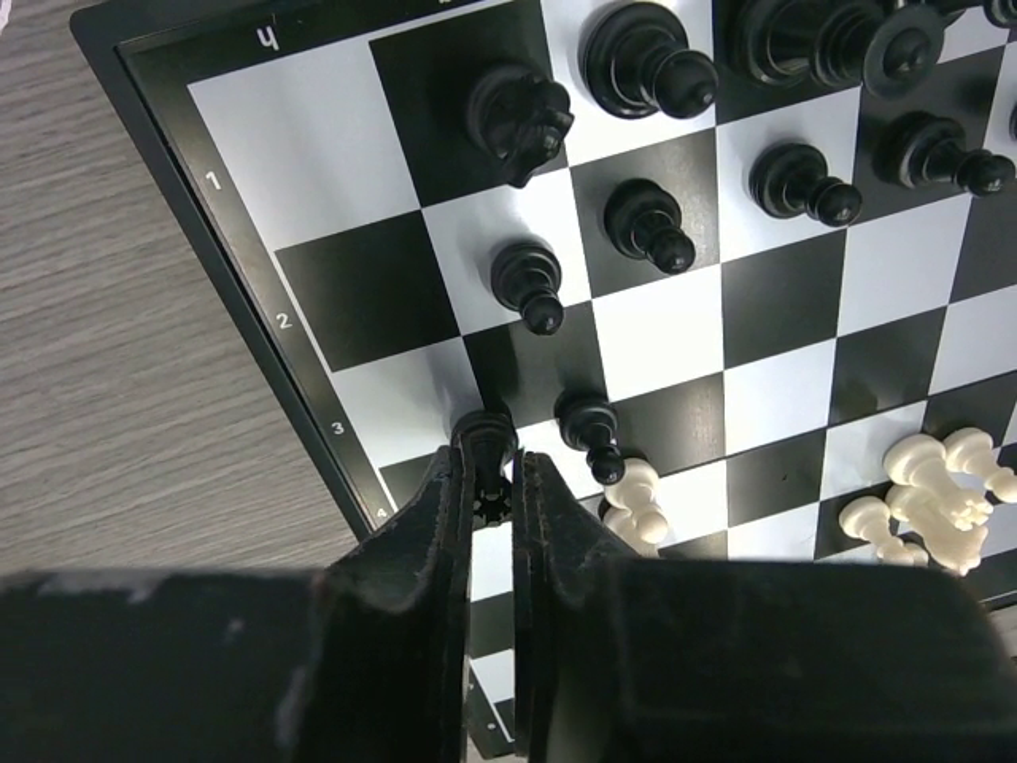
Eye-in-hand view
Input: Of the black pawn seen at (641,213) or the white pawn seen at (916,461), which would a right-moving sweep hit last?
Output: the white pawn
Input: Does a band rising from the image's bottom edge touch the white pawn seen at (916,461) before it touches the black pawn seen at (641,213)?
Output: yes
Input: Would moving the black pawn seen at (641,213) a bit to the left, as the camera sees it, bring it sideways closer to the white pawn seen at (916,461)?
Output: no
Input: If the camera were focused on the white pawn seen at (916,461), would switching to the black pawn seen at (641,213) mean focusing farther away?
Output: no
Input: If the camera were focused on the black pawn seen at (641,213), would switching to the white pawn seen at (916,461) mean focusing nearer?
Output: no
